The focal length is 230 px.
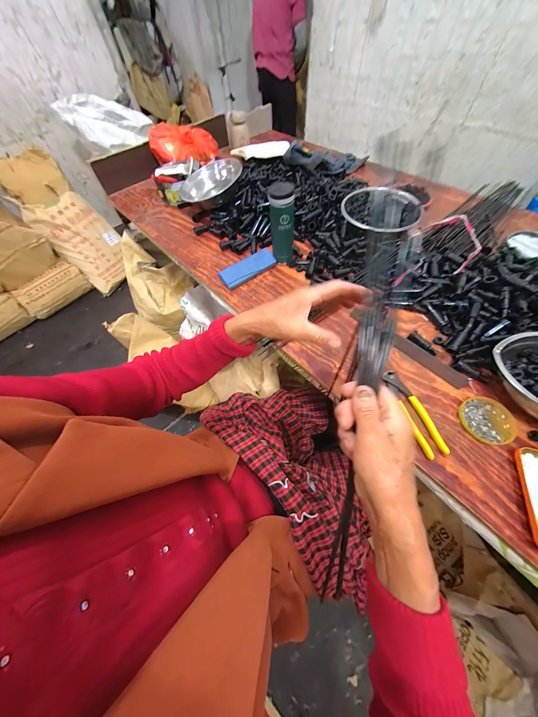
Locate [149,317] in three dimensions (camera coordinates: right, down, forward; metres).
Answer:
(-0.642, -0.221, 1.223)

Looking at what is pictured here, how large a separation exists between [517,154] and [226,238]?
5.421ft

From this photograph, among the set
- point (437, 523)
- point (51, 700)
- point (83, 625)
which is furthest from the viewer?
point (437, 523)

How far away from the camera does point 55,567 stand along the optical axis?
0.427 feet

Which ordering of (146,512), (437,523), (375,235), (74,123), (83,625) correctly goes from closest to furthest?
(83,625)
(146,512)
(375,235)
(437,523)
(74,123)

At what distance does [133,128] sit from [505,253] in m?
2.326

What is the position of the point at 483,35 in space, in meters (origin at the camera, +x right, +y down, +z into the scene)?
(0.950, -1.435, 1.005)

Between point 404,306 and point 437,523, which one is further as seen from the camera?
point 437,523

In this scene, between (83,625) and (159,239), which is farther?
(159,239)

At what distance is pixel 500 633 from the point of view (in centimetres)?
68.2

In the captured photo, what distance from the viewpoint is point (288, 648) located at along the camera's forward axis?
809 mm

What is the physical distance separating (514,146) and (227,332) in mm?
1922

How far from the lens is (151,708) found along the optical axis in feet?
0.356

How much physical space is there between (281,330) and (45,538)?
0.848 feet

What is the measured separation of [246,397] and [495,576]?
0.903 metres

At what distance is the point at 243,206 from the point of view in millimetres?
760

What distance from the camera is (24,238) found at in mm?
1507

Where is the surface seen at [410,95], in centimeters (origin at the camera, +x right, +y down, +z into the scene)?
(81.9, -152.6, 131.3)

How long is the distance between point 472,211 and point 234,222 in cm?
75.6

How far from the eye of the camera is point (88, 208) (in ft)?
6.016

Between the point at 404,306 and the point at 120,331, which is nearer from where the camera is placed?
the point at 404,306

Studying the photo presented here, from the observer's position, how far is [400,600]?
18.3 centimetres

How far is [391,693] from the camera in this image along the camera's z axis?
0.175 m
